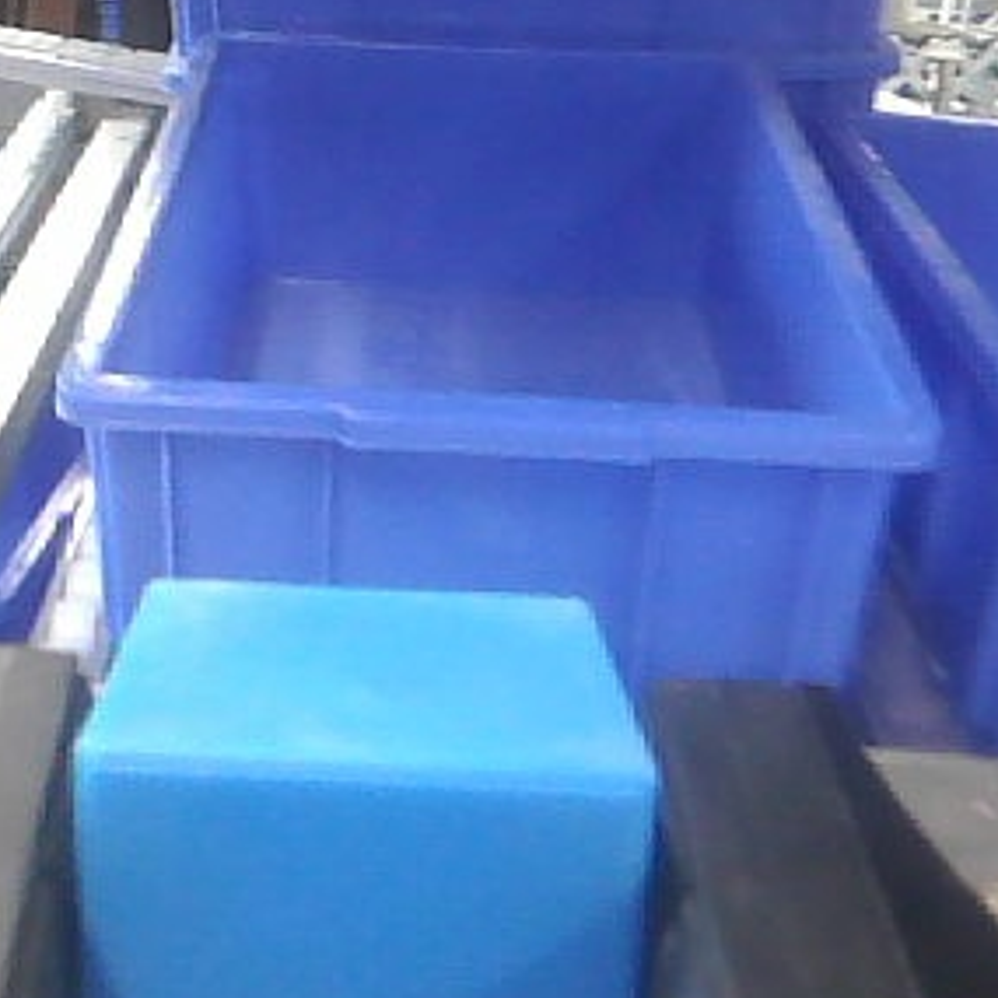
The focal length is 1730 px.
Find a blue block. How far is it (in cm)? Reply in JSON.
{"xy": [362, 996], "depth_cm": 10.4}
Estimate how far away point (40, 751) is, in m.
0.10
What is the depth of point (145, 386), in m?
0.66
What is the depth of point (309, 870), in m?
0.10
